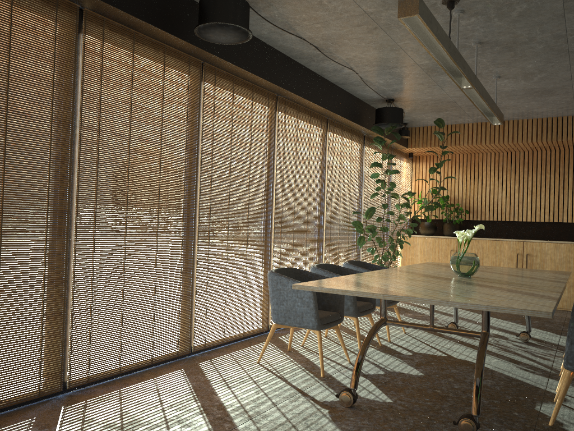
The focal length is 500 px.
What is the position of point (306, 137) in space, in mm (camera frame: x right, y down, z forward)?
(277, -1122, 7130)

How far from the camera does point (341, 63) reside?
6.41 meters

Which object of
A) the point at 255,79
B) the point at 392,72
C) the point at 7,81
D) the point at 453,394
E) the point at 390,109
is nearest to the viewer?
the point at 7,81

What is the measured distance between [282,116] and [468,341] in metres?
3.75

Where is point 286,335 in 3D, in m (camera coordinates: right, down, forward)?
(0.00, 1.51, 6.26)

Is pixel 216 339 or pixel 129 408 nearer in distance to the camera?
pixel 129 408

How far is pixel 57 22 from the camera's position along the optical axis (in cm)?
379

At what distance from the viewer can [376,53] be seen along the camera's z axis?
5993mm

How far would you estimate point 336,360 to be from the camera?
17.1 ft

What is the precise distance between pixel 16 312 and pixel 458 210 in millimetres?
9232

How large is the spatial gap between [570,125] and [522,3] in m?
5.10

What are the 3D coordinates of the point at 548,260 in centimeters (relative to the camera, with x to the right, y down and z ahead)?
(491, 85, 934)

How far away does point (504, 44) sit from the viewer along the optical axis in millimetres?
5562

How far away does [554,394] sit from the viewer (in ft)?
14.3

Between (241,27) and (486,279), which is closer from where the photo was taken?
(241,27)

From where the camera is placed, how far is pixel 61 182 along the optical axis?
3842 millimetres

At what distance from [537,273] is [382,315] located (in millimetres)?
2653

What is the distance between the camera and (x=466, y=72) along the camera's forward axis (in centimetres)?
479

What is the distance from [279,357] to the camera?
524 centimetres

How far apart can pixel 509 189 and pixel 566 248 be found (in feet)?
5.52

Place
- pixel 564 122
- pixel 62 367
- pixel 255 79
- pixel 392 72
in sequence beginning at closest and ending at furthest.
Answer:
pixel 62 367 < pixel 255 79 < pixel 392 72 < pixel 564 122

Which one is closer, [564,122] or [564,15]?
[564,15]

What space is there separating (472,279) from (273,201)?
2.68 meters
